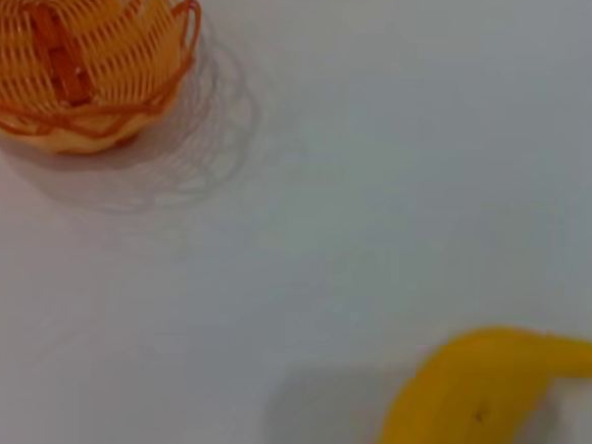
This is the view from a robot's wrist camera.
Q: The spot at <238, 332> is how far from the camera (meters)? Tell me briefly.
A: About 0.226 m.
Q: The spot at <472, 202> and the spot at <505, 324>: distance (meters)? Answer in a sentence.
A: That's roughly 0.058 m.
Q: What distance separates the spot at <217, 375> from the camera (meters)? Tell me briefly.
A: 0.216 m from the camera.
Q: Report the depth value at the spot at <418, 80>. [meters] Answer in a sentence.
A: It's 0.314 m away.
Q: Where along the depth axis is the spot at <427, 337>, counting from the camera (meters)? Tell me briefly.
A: 0.229 m.
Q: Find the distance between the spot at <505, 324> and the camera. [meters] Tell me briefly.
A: 0.235 m, roughly.
